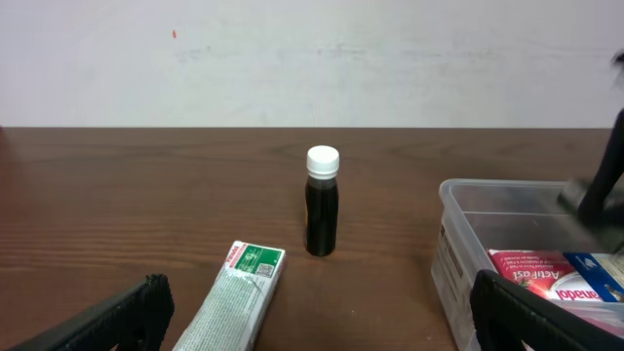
Query: how far to strafe and how far to raise or lower to aim at the box located at (224,327)
Options: 6.7 cm left; 12.8 cm up | 6.7 cm right; 12.8 cm up | 6.7 cm right; 12.8 cm down | 6.7 cm left; 12.8 cm down
Result: 6.7 cm left; 12.8 cm down
Query: Along the approach axis only, how far from the fingertips to the box located at (224,327)?
Options: 8.8 cm | 28.1 cm | 4.9 cm | 15.7 cm
Result: 8.8 cm
